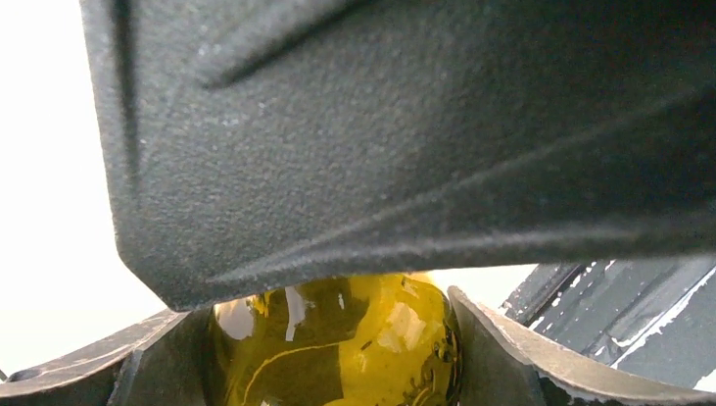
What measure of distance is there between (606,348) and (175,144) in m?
0.348

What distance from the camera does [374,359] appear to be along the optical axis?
0.096 metres

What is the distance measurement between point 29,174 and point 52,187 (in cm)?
2.5

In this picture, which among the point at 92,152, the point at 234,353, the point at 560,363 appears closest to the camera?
the point at 560,363

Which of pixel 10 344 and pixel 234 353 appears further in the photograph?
pixel 10 344

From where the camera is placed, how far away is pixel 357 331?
3.82 inches

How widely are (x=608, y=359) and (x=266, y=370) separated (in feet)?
0.989

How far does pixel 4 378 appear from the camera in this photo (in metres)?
0.387

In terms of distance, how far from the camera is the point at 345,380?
9.4 cm

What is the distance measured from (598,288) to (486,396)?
0.838ft

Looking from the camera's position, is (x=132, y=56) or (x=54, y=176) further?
(x=54, y=176)

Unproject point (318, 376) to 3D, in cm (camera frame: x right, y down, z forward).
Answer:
(-0.9, 3.9, 9.5)

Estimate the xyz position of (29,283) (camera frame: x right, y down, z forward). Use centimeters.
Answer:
(-29.9, 7.4, 38.0)

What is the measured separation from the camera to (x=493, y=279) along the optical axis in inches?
12.53

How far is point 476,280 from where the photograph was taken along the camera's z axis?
0.321 metres

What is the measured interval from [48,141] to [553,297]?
17.10 inches

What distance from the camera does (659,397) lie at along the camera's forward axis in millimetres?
43

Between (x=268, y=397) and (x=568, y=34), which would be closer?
(x=568, y=34)

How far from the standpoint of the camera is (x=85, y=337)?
37.6 centimetres

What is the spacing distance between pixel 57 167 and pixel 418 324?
38.6 cm

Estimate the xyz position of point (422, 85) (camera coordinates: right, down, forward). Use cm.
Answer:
(0.6, -1.0, 3.7)

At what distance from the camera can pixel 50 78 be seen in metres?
0.359

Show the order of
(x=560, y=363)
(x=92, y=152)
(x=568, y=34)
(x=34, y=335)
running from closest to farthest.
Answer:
(x=568, y=34)
(x=560, y=363)
(x=92, y=152)
(x=34, y=335)
